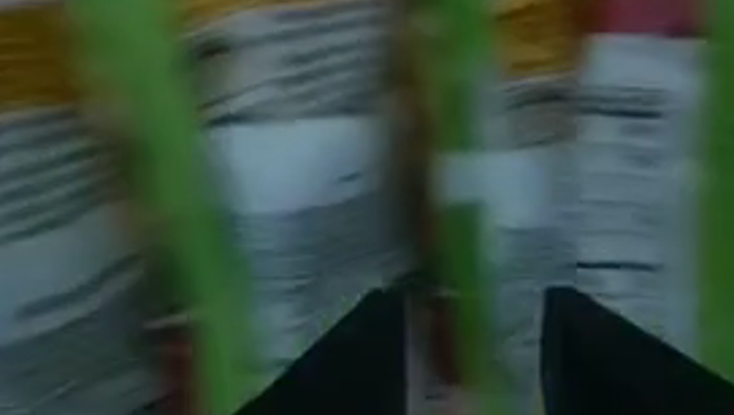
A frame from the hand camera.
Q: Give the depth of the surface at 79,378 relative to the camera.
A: The distance between the camera and the surface at 79,378 comes out to 151 mm.
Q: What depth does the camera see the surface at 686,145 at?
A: The distance between the camera and the surface at 686,145 comes out to 162 mm.
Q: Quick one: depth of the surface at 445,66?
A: The camera is separated from the surface at 445,66 by 149 mm.
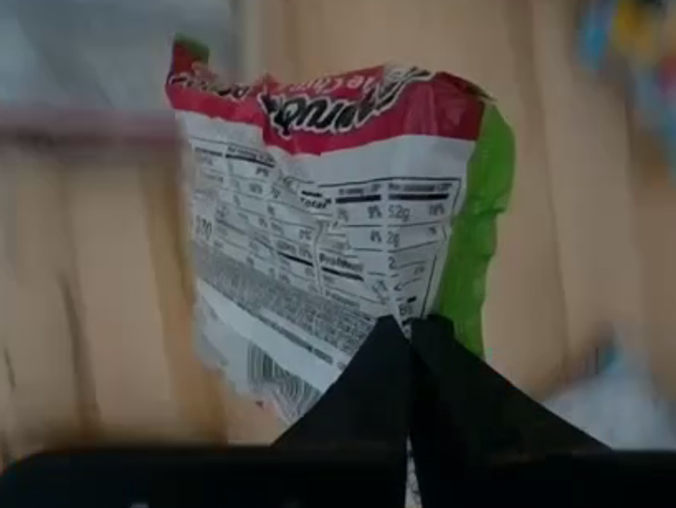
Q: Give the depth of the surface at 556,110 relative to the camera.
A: The distance between the camera and the surface at 556,110 comes out to 308 mm.
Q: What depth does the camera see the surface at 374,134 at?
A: The distance between the camera and the surface at 374,134 comes out to 106 mm.
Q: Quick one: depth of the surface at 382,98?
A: The camera is separated from the surface at 382,98 by 105 mm.
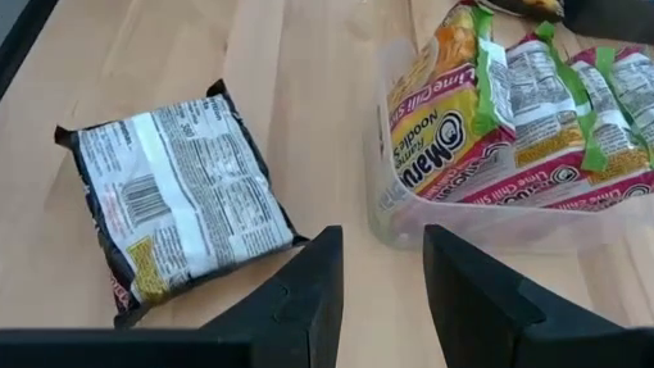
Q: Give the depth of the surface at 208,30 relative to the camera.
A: The distance between the camera and the surface at 208,30 comes out to 381 mm.
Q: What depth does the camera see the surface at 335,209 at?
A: The distance between the camera and the surface at 335,209 comes out to 307 mm.
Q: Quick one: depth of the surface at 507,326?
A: The camera is separated from the surface at 507,326 by 60 mm.
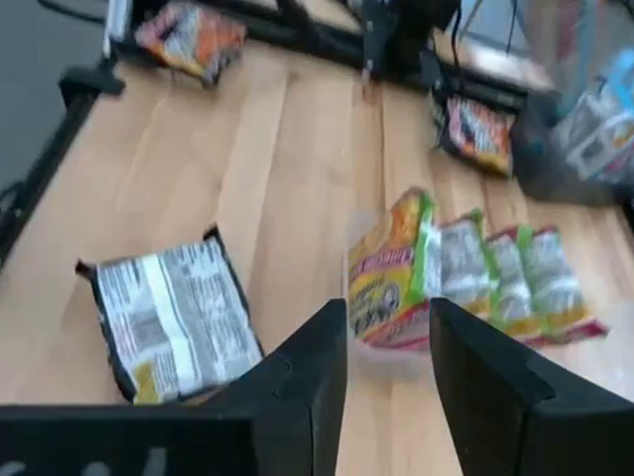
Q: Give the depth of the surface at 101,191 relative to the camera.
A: The distance between the camera and the surface at 101,191 comes out to 425 mm.
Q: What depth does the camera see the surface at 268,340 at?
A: The distance between the camera and the surface at 268,340 comes out to 378 mm.
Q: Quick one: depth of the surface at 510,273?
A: The camera is separated from the surface at 510,273 by 344 mm.
